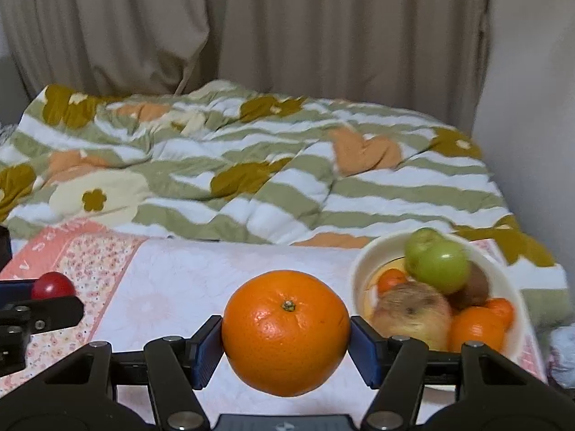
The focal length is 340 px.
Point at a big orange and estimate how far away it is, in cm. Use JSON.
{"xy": [285, 330], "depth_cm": 11.5}
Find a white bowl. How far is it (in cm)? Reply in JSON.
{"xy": [384, 250], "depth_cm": 36.8}
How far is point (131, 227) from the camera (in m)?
0.70
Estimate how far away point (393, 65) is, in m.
1.21
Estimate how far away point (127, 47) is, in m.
1.11
